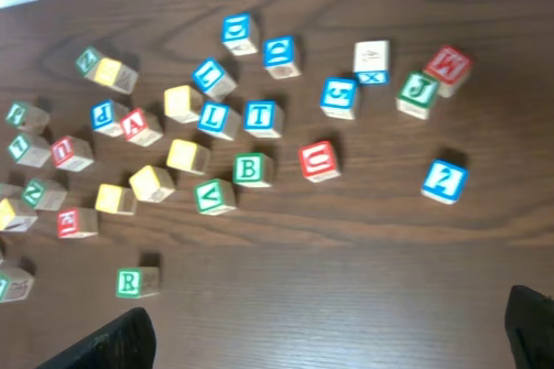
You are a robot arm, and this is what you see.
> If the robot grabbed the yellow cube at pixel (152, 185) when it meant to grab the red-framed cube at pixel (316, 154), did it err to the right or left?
left
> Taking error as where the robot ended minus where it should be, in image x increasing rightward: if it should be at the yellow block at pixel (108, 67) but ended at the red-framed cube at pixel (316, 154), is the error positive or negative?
positive
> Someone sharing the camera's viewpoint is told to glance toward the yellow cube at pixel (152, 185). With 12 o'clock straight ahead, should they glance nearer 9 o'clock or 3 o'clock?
9 o'clock
